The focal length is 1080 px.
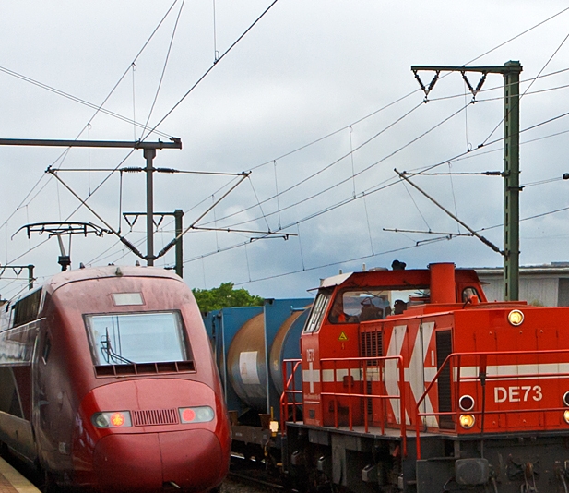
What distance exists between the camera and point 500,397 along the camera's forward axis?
11137mm

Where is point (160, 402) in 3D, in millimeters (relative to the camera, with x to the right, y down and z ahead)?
(-1332, 1675, 11604)

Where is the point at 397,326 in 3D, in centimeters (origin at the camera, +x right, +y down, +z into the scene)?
(127, 91, 1230)

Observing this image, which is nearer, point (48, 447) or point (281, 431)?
point (48, 447)

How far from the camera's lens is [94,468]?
11311 mm

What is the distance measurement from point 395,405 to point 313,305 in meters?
2.69

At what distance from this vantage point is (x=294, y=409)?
14896 millimetres

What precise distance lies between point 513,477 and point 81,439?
4535 millimetres

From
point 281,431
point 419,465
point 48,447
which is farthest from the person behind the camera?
point 281,431

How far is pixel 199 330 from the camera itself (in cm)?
1262

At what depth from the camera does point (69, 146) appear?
1940cm

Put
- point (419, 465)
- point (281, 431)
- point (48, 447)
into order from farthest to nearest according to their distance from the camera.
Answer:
point (281, 431) > point (48, 447) > point (419, 465)

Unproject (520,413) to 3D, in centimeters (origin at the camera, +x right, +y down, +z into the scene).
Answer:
(240, 169, 1102)

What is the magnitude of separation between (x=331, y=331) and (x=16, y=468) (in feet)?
26.1

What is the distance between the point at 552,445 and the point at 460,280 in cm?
300

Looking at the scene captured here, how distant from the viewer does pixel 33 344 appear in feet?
45.7

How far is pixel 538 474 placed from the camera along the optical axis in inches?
422

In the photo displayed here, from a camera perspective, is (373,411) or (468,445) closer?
(468,445)

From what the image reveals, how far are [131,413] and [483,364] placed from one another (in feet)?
12.3

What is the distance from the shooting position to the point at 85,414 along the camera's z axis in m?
11.6

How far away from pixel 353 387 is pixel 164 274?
2.75 metres

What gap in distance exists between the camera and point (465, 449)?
1056 cm
